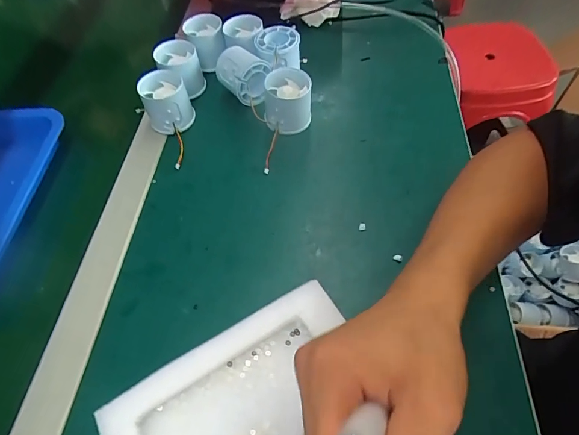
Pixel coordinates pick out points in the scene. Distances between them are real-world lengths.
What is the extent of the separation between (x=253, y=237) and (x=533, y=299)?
685 mm

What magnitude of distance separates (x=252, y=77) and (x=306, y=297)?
27.3 centimetres

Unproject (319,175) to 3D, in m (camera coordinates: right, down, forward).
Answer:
(0.033, -0.045, 0.400)

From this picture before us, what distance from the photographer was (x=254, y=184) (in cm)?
40.3

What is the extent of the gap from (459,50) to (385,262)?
688 millimetres

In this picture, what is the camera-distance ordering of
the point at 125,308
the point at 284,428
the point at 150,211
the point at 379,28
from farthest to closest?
the point at 379,28 → the point at 150,211 → the point at 125,308 → the point at 284,428

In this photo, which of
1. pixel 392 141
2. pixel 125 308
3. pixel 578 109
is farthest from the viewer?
pixel 578 109

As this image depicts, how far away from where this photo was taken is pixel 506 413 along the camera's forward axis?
0.270 metres

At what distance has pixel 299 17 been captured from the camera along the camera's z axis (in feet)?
1.722

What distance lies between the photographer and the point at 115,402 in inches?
10.31

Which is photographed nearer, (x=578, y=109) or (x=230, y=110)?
(x=230, y=110)

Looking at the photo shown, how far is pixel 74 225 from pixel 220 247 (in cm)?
117.9

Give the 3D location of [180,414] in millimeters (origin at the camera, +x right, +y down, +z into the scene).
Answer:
(-80, 144, 269)

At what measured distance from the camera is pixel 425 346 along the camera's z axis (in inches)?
6.77

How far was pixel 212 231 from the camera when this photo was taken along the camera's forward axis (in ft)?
1.216

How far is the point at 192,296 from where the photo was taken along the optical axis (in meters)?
0.336

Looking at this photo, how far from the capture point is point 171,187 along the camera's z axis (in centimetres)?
40.0

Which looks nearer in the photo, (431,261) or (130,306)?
(431,261)

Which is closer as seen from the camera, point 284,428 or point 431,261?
point 431,261

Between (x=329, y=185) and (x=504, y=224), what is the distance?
0.576 feet

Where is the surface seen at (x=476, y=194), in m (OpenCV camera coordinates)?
(0.142, -0.017, 0.281)

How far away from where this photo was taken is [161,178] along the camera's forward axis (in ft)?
1.341

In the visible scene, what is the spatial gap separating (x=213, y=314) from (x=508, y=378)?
0.778 ft
